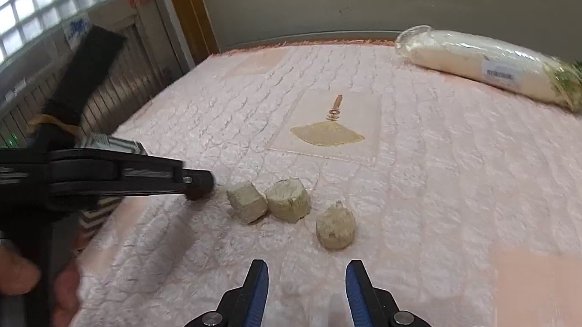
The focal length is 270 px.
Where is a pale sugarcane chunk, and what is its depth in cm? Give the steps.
Position in the image: (249, 203)
Opposite edges: (237, 183), (257, 218)
Size in the image = √((257 − 237)² + (218 − 183)²) = 40 px
Physical size ≈ 2.9 cm
Distance = focal length × physical size / size in the image = 270 × 2.9 / 40 = 19.6 cm
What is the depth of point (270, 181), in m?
0.22
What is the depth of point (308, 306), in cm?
14.4
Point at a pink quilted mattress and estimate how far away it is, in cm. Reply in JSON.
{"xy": [494, 213], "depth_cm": 15.7}
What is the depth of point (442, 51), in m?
0.28
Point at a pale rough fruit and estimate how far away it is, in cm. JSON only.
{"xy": [287, 197], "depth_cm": 18.1}
